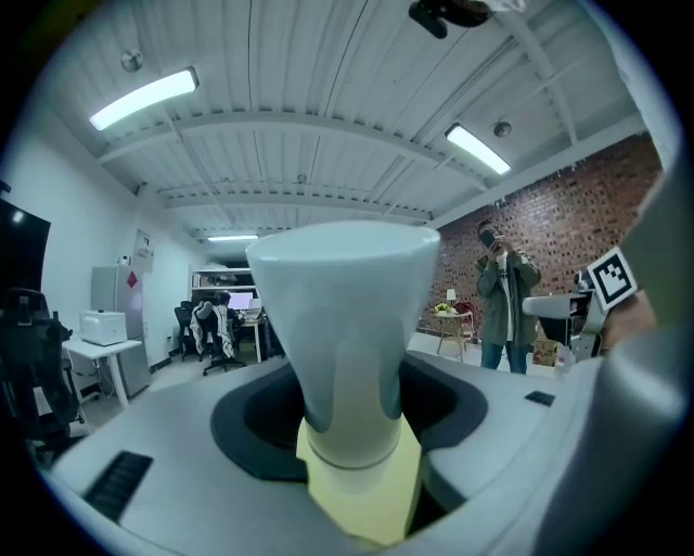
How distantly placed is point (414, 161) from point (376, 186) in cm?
72.9

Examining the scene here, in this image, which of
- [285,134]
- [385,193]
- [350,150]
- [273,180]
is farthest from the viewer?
[385,193]

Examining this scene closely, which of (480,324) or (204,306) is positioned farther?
(480,324)

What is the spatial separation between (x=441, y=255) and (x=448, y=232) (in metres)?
0.491

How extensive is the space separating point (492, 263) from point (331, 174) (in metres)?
2.209

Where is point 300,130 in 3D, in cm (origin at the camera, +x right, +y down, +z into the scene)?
(-45.8, -137.6, 122.5)

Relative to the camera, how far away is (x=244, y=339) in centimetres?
286.3

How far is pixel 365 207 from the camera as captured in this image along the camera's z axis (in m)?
2.920

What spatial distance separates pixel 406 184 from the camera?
2410mm

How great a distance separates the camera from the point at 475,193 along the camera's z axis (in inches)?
91.70

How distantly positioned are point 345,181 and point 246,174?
1.443m

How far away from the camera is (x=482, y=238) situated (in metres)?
0.873

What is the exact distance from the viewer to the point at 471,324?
2386 mm

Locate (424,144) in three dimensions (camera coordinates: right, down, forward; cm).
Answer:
(92.6, -160.9, 159.8)

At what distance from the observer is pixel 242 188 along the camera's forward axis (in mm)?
2099

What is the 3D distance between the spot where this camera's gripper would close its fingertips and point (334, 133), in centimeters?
186.7

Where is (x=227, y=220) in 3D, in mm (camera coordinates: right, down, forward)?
(-2519, -1131, 2843)

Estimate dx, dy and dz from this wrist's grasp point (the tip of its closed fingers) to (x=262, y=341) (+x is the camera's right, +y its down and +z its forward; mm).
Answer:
(-1710, 1249, 2789)

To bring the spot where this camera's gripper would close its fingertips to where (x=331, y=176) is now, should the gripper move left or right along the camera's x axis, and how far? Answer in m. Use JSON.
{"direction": "left", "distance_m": 0.269}

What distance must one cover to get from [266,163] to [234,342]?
254.6 centimetres

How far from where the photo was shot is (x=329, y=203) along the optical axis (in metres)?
2.684

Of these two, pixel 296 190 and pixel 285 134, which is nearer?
pixel 285 134

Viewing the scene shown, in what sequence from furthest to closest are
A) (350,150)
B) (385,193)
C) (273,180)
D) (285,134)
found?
(385,193), (273,180), (350,150), (285,134)

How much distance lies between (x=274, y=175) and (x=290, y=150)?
0.513 meters

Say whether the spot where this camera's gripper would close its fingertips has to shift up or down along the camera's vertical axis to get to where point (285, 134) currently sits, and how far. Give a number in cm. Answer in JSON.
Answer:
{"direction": "up", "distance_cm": 157.9}

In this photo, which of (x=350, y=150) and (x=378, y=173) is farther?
(x=378, y=173)

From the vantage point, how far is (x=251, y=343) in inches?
110.47
